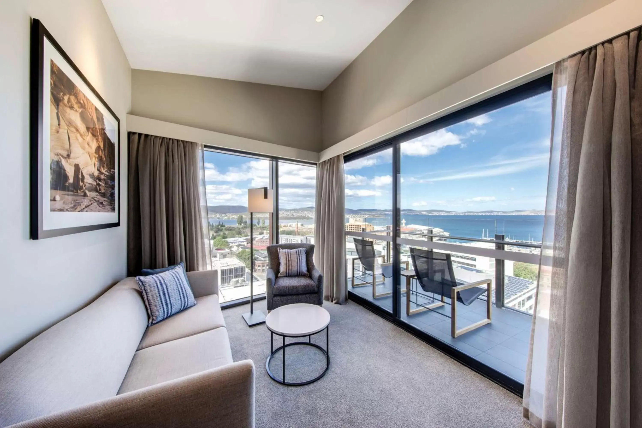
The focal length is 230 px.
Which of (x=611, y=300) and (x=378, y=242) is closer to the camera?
(x=611, y=300)

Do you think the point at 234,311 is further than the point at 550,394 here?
Yes

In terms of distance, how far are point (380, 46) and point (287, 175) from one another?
2090mm

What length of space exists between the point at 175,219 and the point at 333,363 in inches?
89.2

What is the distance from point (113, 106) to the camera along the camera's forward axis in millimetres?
2066

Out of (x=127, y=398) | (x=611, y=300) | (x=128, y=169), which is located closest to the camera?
(x=127, y=398)

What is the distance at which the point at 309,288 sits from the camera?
2.77 m

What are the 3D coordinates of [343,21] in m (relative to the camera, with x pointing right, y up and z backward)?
(0.23, 1.98, -2.35)

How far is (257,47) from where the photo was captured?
8.45 feet

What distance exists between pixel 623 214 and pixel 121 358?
109 inches

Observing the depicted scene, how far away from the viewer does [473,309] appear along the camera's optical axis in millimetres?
2350

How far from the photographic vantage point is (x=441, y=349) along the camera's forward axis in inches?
86.9

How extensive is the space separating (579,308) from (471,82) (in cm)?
164

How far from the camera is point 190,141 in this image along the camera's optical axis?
277cm

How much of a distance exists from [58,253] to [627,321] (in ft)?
9.75

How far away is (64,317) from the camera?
4.37ft

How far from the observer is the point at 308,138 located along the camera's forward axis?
379cm

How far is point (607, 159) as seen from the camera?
120cm

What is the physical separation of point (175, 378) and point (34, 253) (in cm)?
96

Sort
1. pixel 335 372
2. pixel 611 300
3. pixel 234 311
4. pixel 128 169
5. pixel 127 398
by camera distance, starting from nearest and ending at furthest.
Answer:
pixel 127 398
pixel 611 300
pixel 335 372
pixel 128 169
pixel 234 311

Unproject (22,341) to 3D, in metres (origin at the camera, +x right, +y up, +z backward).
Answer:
(-1.34, -0.57, -1.02)

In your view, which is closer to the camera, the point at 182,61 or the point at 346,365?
the point at 346,365

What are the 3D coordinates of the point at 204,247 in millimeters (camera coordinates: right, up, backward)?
(-1437, -411, -2824)
